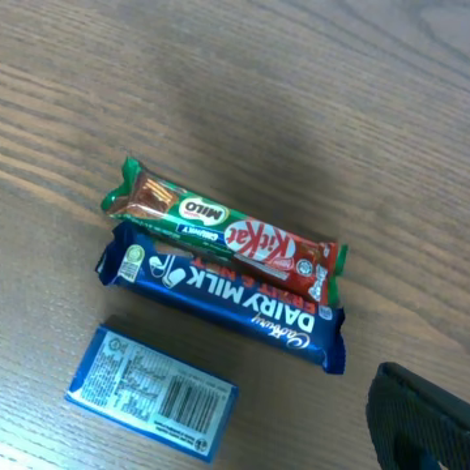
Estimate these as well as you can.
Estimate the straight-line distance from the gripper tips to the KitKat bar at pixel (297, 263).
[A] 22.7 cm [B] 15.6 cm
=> B
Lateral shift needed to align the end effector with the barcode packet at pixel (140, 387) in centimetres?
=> left: 1.4 cm
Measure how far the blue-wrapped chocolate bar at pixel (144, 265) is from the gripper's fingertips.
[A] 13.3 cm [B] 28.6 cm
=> A
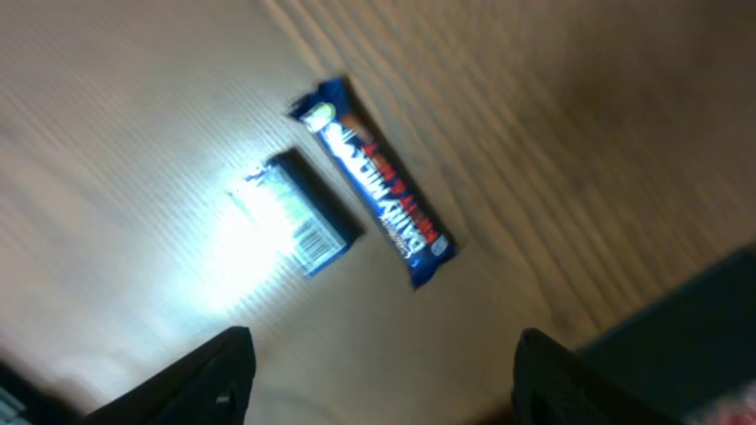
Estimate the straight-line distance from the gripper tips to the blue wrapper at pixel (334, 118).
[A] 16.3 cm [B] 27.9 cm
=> A
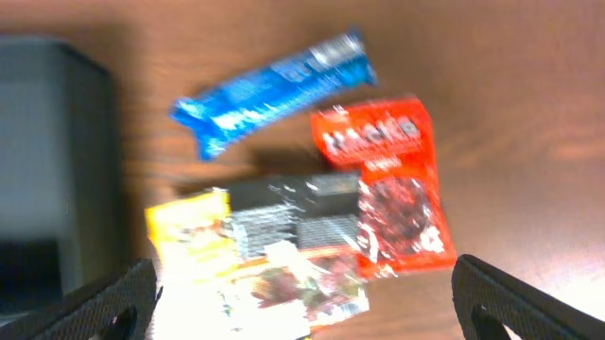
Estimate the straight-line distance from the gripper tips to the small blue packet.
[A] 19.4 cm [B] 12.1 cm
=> A
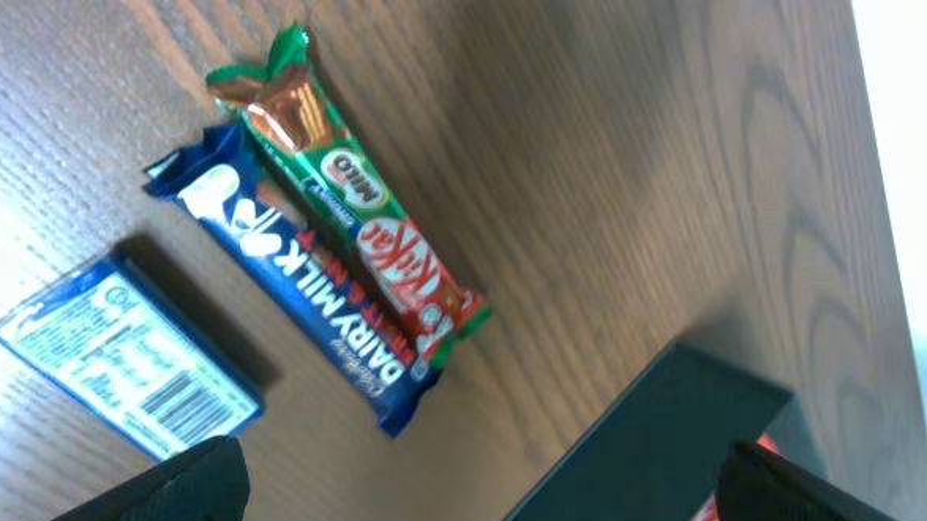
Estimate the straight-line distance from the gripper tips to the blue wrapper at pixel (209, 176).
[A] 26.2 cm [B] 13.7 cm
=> B
